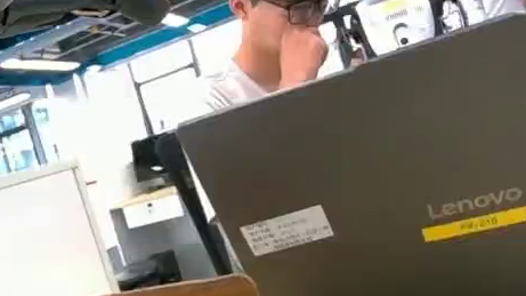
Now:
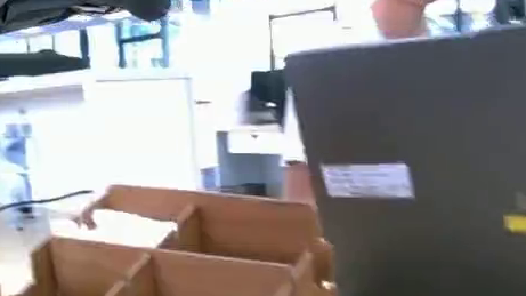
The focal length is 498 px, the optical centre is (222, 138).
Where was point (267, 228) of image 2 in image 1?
out of view
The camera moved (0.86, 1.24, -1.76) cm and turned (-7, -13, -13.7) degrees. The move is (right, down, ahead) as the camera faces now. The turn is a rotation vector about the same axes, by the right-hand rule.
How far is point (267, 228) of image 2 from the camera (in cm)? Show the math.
In image 1: out of view, so can't triangulate
Depth ≈ 31.4 cm
